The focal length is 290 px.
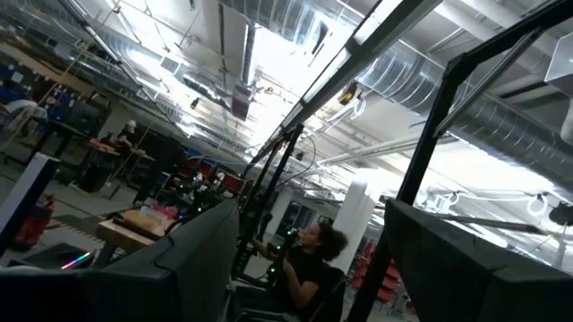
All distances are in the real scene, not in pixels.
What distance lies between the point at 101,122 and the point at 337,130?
13.338 ft

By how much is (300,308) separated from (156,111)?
4.645m

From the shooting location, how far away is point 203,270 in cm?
7.3

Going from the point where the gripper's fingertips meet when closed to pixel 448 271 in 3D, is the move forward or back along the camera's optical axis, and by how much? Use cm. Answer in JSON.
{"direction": "back", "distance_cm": 3.8}

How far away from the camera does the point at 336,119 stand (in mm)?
4236

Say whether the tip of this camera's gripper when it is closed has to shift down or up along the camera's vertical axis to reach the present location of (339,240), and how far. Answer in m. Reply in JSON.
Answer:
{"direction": "down", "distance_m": 0.561}

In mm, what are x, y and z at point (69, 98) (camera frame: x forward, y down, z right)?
(4884, -1101, -3727)

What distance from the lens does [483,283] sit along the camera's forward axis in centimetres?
6.0

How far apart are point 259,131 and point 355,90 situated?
2588 mm

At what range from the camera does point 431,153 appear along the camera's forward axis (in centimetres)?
75.4

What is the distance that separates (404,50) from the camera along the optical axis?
7.977ft

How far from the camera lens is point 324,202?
554.1cm

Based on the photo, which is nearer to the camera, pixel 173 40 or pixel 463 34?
pixel 463 34

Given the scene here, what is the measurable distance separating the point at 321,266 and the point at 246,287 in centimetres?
57.6

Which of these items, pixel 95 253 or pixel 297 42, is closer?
pixel 95 253

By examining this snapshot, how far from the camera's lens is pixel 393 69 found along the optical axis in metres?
2.436

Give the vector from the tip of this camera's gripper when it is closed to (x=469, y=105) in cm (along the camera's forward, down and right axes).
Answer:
(58.4, -16.0, 42.7)

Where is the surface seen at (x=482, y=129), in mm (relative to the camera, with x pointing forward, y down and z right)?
(2535, -302, 1709)

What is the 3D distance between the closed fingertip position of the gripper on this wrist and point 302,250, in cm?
214.3

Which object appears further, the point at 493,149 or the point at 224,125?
the point at 224,125

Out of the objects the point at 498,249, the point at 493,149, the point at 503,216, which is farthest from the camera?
the point at 503,216

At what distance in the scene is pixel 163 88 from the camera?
17.445 feet

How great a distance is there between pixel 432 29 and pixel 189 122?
172.14 inches

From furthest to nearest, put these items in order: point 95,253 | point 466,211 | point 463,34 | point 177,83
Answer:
point 177,83 > point 466,211 > point 463,34 > point 95,253

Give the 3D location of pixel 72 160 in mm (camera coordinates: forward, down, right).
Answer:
(4750, -48, -3563)

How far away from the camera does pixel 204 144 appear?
216.10 inches

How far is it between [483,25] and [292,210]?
4081 millimetres
